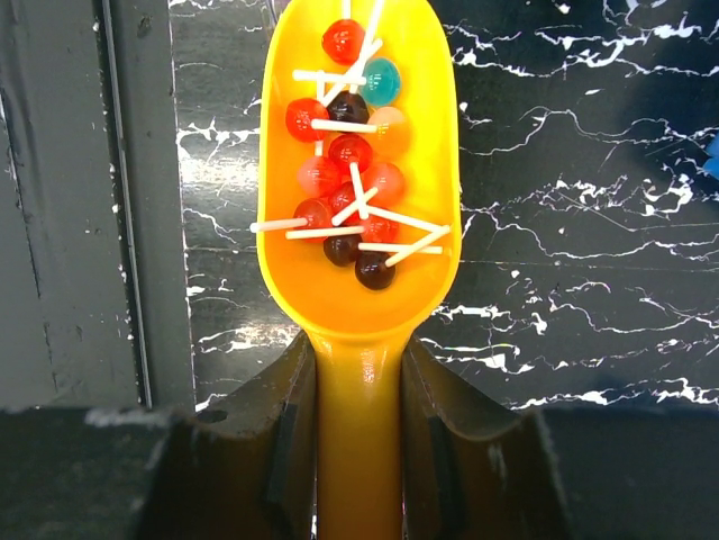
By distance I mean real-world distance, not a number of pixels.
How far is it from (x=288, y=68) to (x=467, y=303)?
0.871 feet

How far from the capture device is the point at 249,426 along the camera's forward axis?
2.71 inches

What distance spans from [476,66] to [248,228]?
0.645ft

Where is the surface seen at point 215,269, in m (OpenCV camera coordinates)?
(-0.112, -0.004, 0.329)

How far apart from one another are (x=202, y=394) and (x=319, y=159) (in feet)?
0.95

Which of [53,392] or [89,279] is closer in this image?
[89,279]

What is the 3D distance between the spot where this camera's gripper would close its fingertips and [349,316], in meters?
0.03

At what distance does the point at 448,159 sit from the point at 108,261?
284 millimetres

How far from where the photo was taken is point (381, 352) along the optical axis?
11.6 cm

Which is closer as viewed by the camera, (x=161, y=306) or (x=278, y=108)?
(x=278, y=108)

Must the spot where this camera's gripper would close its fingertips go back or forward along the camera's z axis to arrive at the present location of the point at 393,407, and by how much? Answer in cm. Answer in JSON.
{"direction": "back", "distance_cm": 3.1}

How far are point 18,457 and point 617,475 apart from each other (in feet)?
0.14

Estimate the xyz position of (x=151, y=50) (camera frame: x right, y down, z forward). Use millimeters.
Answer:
(-137, -144, 280)

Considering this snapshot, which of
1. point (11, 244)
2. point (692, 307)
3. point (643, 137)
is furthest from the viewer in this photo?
point (692, 307)

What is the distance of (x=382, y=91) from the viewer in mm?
136

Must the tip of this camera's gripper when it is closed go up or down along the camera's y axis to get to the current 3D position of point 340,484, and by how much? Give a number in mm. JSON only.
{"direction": "down", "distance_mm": 36}

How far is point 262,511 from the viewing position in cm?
6.6

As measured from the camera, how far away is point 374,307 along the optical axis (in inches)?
4.93

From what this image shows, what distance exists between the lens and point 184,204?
312 mm

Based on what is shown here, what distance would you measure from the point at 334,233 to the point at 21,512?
0.11 metres

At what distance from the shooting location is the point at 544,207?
339 millimetres

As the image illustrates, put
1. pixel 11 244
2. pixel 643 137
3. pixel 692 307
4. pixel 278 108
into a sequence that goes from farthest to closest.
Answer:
pixel 692 307, pixel 643 137, pixel 11 244, pixel 278 108

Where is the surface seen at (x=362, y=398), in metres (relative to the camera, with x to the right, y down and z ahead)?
(0.000, 0.032, 0.115)

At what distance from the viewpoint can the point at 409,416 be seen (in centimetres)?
10.1

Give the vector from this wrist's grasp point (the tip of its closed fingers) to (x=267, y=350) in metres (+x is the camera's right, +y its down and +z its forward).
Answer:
(-0.076, 0.042, 0.206)

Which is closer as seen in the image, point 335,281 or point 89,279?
point 335,281

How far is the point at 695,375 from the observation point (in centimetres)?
40.9
